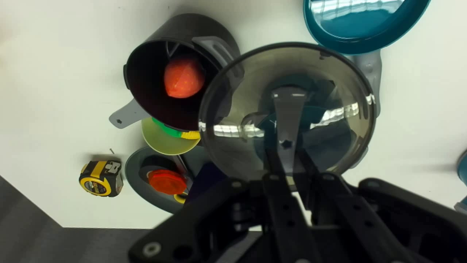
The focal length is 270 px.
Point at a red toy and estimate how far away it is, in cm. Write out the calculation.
Location: (182, 77)
Edges: (183, 54), (185, 98)
Span in pixels = √((185 - 183)² + (98 - 54)²) = 44 px
Physical span ≈ 5.0 cm
Distance = focal length × physical span / span in pixels = 270 × 5.0 / 44 = 30.7 cm
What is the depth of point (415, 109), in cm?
35.6
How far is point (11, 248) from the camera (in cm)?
117.3
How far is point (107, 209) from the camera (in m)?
0.635
